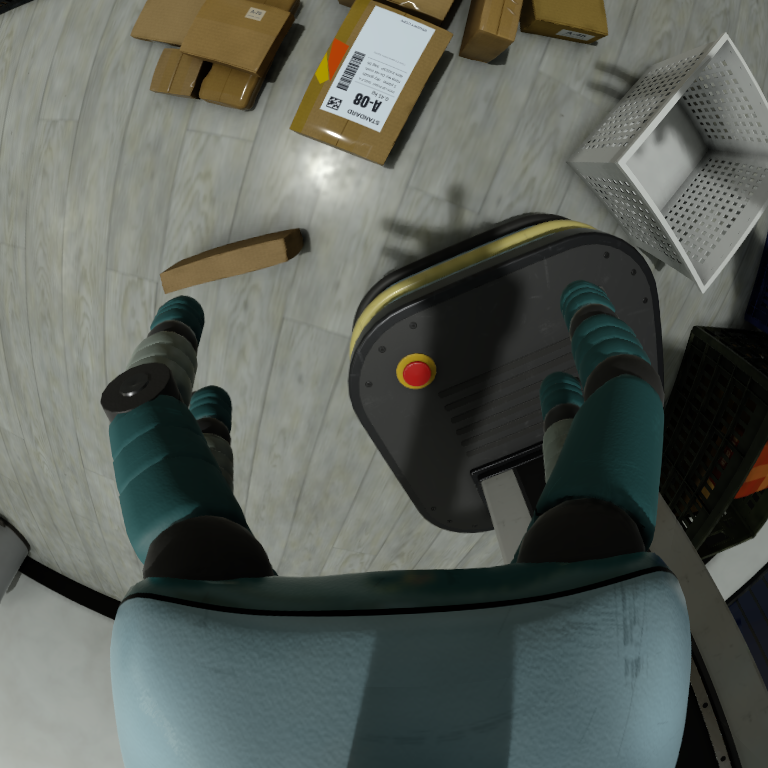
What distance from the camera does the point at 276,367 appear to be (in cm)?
72.7

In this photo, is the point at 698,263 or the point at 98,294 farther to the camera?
the point at 98,294

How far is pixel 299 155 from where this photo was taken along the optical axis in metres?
0.533

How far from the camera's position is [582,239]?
1.234 feet

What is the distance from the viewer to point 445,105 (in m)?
0.494

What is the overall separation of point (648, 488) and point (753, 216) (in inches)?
27.40

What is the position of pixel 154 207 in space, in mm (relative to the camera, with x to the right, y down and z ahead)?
(-410, -315, 555)

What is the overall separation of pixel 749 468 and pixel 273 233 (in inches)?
39.24

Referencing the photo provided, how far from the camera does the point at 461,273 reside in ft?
1.381

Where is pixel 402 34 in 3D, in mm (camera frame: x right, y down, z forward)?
(24, -453, 355)

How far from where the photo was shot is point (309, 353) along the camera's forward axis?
2.342 ft

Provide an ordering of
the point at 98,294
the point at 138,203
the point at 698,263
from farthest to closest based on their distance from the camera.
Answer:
the point at 98,294 > the point at 138,203 > the point at 698,263

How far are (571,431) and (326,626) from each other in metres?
0.054

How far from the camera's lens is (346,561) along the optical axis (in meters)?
1.058

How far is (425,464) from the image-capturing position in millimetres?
534

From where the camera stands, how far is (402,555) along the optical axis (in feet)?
3.432

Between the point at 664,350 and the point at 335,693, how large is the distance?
956 mm

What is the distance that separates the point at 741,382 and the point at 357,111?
84.4 cm

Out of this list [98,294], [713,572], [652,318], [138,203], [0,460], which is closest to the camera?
[652,318]

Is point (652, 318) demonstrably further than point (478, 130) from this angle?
No

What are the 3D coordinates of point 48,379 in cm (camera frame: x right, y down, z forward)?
(-85.6, -1.1, 72.4)

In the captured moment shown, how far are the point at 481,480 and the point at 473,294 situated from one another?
26.7 cm

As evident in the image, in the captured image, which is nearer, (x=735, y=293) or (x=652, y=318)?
(x=652, y=318)
